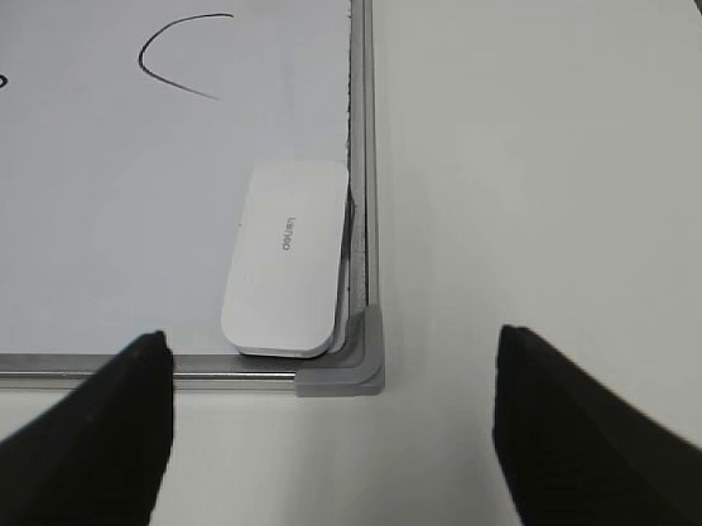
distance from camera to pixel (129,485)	10 cm
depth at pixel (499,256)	38 cm
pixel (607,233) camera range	39 cm
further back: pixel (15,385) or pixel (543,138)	pixel (543,138)
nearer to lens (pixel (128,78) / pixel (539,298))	pixel (539,298)
